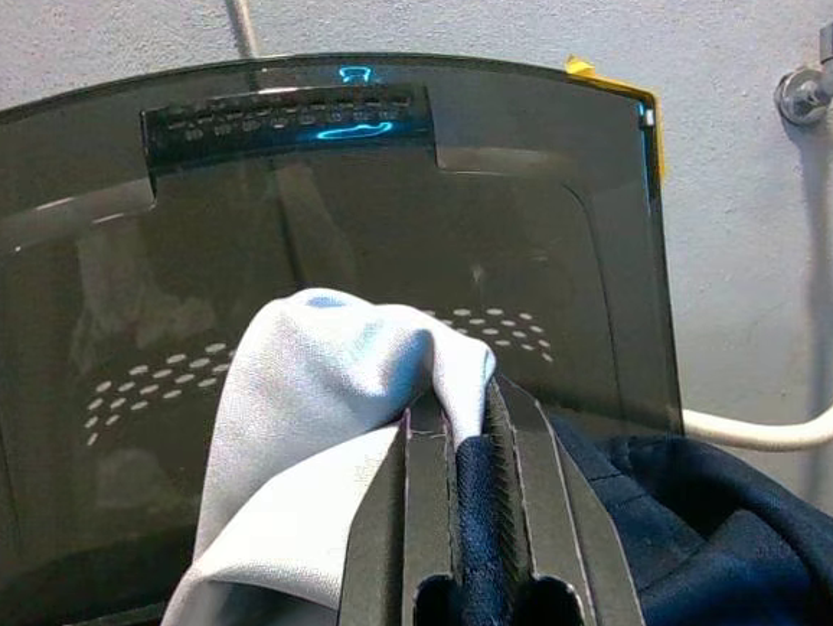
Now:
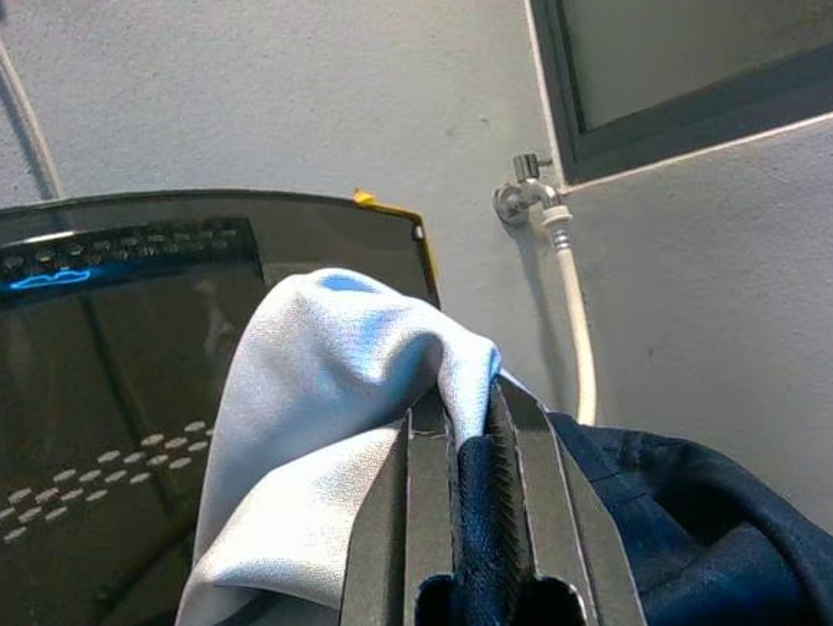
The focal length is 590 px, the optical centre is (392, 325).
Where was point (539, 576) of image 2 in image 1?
on the gripper
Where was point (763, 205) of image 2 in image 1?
out of view
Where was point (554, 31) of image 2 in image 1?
out of view
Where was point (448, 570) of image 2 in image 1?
on the gripper
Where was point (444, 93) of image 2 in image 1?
out of view
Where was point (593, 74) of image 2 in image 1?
out of view
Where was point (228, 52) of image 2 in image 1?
out of view
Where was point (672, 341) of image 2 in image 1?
out of view
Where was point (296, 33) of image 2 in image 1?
out of view
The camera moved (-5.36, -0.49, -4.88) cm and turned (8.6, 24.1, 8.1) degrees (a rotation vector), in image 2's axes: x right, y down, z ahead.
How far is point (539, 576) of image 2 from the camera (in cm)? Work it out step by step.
In image 1: it moves with the camera, so can't triangulate
Estimated depth ≈ 6.5 cm
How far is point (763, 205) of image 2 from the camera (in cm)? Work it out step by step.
In image 1: out of view, so can't triangulate
Estimated depth ≈ 59.8 cm
